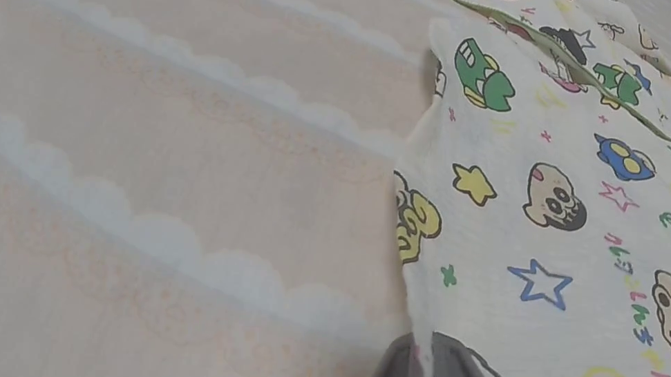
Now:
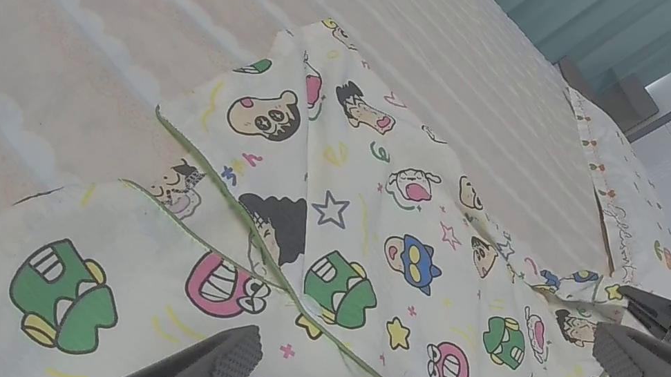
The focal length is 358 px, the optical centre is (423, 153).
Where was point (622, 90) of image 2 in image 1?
out of view
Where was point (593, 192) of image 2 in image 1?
out of view
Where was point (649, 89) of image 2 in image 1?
out of view
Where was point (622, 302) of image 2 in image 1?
out of view
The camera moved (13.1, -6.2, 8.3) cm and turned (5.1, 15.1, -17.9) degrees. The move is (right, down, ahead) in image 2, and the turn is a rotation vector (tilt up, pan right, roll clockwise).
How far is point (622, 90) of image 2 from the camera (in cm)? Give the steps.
Match in image 1: out of view, so can't triangulate
Depth by eye ≈ 148.5 cm
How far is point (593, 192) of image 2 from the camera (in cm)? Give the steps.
Match in image 1: out of view, so can't triangulate
Depth by eye ≈ 77.9 cm
